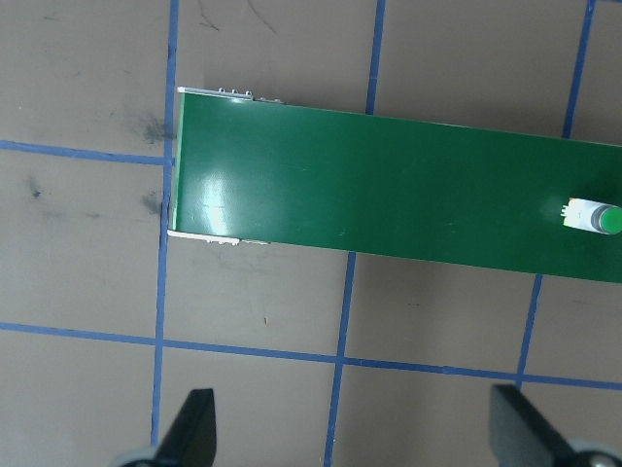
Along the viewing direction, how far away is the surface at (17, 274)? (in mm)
581mm.
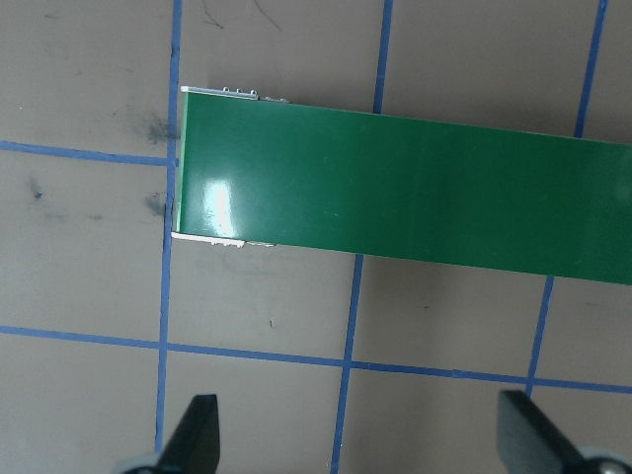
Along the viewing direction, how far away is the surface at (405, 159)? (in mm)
485mm.
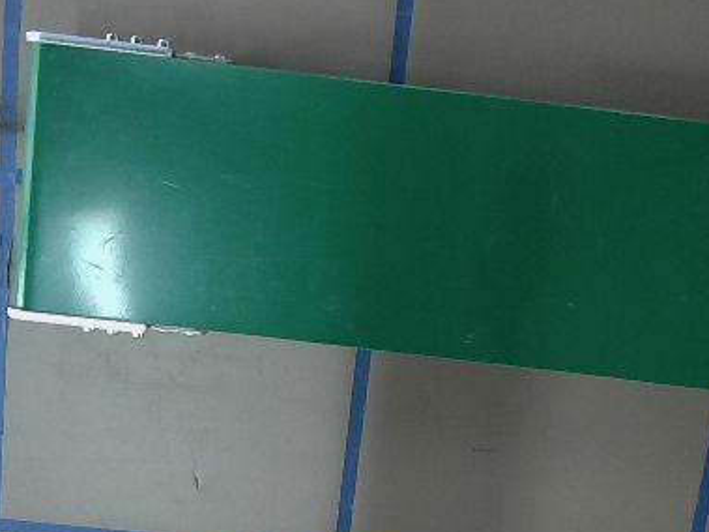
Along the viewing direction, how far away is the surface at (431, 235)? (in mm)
498mm.
